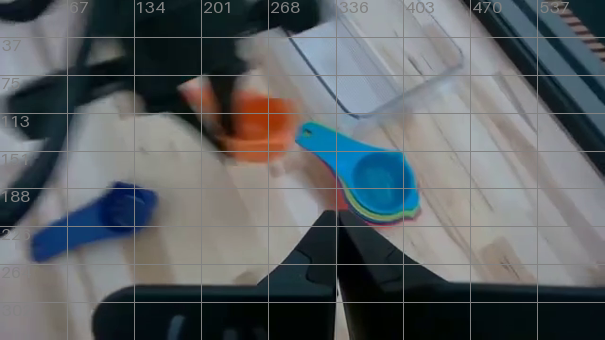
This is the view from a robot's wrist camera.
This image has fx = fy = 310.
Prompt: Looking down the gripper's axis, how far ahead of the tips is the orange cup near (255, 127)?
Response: Moving straight along its axis, the tool tip reaches the level of the orange cup near (255, 127) after 140 millimeters.

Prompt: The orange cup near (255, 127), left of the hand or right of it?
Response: The orange cup near (255, 127) lies to the gripper's left.

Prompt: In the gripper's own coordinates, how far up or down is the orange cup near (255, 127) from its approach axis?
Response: To line the gripper up with the orange cup near (255, 127) in its own frame, it must move 3 millimeters up.

